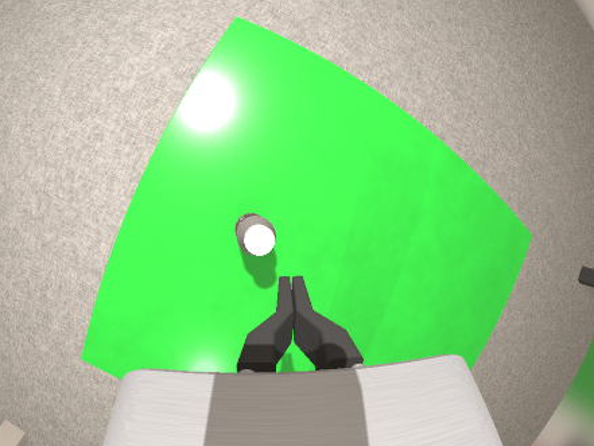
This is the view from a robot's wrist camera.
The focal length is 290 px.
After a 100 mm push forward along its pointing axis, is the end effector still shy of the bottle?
Yes.
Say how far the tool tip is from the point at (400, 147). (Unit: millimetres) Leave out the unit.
389
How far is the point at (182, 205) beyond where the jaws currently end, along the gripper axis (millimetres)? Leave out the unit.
255
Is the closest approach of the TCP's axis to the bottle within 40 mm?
No.
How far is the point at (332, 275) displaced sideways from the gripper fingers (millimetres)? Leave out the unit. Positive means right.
+88
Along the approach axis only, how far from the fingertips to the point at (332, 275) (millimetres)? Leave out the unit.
236
